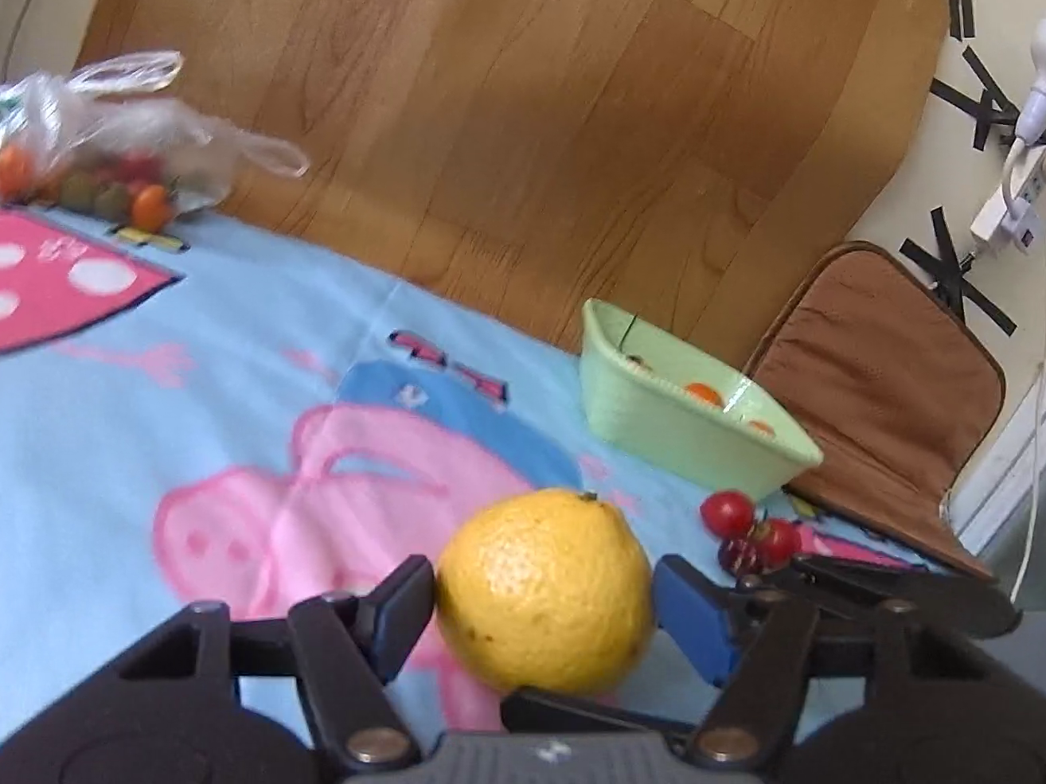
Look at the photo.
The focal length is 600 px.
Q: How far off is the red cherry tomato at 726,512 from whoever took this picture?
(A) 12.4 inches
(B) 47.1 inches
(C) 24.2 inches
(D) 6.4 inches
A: A
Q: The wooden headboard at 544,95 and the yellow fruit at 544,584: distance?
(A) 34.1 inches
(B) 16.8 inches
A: B
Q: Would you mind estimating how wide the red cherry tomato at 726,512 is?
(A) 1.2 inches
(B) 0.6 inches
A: A
